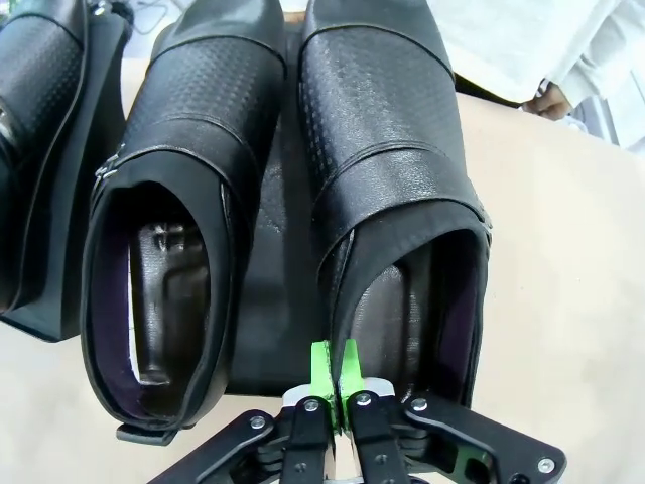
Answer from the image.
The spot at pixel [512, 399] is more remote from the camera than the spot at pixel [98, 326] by 16 cm.
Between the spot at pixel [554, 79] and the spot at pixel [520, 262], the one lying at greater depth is the spot at pixel [554, 79].
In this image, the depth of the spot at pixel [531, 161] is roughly 35 cm.
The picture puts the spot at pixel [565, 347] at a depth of 32 cm.
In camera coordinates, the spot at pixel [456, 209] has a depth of 11 cm.
